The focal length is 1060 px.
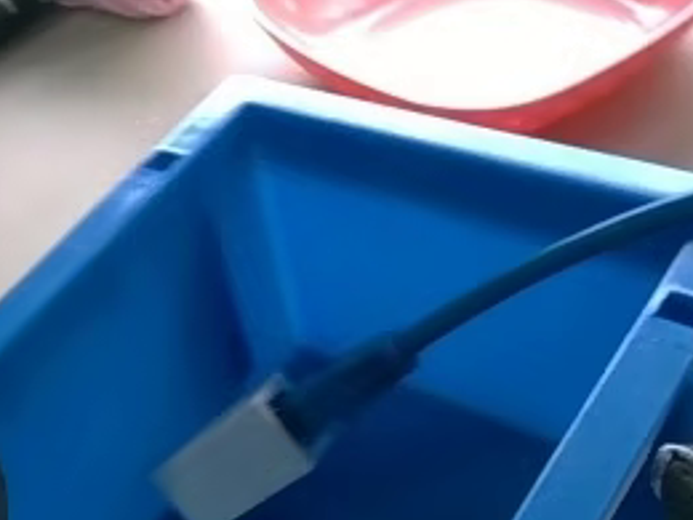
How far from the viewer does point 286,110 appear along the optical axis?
25.7 centimetres

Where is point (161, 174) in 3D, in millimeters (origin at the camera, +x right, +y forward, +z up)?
(-44, 246, 20)

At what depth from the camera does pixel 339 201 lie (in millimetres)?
262

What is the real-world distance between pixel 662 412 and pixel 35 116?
0.365 meters

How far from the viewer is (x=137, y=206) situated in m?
0.238

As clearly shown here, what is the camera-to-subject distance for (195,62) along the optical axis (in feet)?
1.599

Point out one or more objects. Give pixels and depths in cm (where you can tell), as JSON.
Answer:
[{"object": "white coupler", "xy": [233, 460], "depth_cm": 24.2}, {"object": "blue cable", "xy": [622, 233]}]

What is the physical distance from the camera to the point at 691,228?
214mm

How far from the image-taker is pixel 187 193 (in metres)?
0.251

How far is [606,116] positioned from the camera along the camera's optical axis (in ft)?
1.348

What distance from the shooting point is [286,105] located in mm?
258

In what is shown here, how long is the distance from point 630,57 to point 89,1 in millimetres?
273

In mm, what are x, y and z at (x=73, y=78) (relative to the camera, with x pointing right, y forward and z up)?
(-129, 494, 85)

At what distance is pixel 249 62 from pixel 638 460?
1.120 ft
